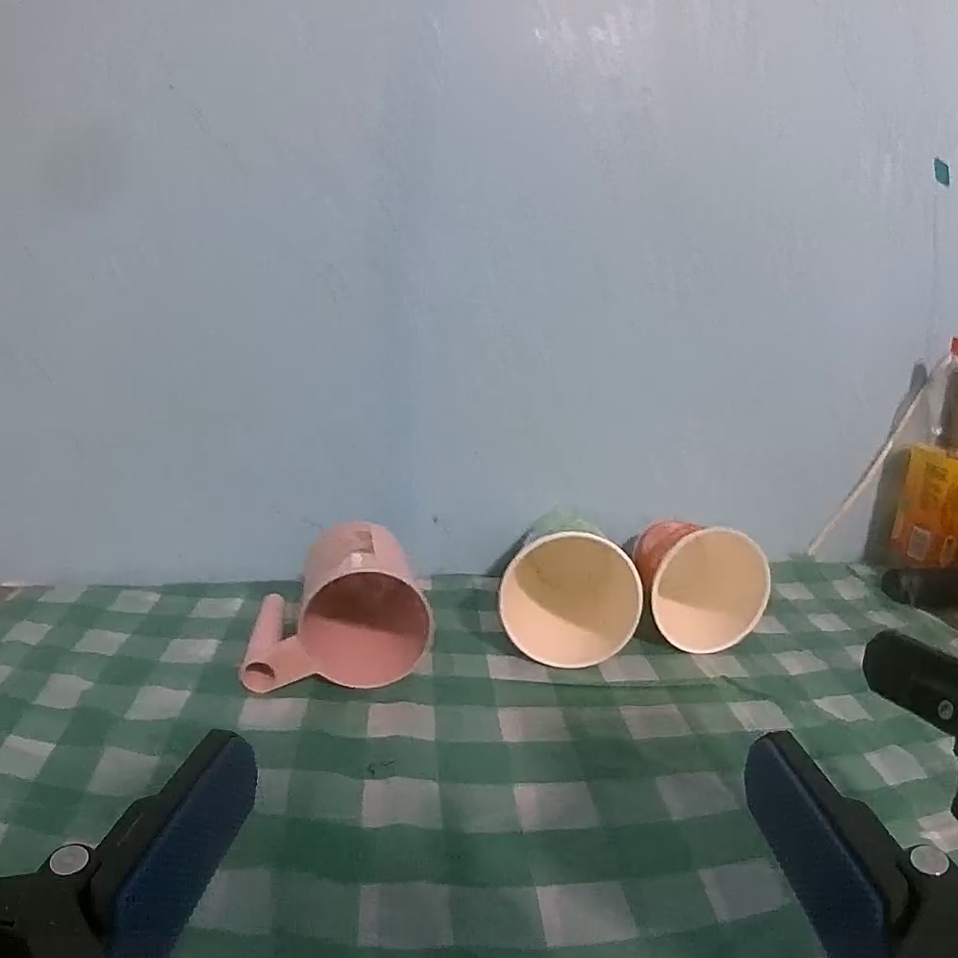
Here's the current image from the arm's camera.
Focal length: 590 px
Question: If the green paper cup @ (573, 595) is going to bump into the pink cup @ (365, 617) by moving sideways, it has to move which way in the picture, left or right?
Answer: left

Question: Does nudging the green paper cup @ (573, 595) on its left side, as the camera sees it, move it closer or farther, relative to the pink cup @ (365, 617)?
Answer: farther

